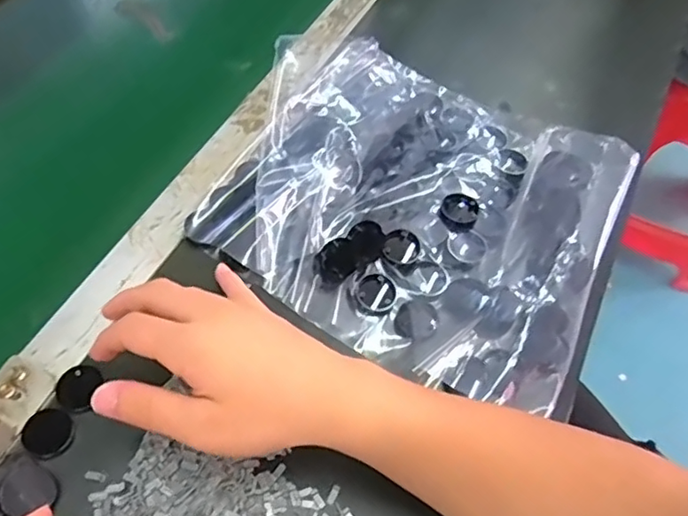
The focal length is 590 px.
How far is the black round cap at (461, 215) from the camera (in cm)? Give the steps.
Opposite edges: (438, 212), (479, 212)
Real span ≈ 3.3 cm
Apparent span = 479 − 438 = 41 px
Distance = focal length × real span ÷ apparent span = 590 × 3.3 ÷ 41 = 47.5 cm
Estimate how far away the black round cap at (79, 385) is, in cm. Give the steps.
Opposite edges: (82, 363), (82, 413)
Real span ≈ 3.3 cm
Apparent span = 413 − 363 = 50 px
Distance = focal length × real span ÷ apparent span = 590 × 3.3 ÷ 50 = 38.9 cm
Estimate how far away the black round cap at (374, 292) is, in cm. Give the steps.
Opposite edges: (351, 294), (396, 294)
Real span ≈ 3.3 cm
Apparent span = 396 − 351 = 45 px
Distance = focal length × real span ÷ apparent span = 590 × 3.3 ÷ 45 = 43.3 cm
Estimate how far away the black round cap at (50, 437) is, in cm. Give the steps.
Opposite edges: (20, 434), (74, 434)
Real span ≈ 3.4 cm
Apparent span = 74 − 20 = 54 px
Distance = focal length × real span ÷ apparent span = 590 × 3.4 ÷ 54 = 37.1 cm
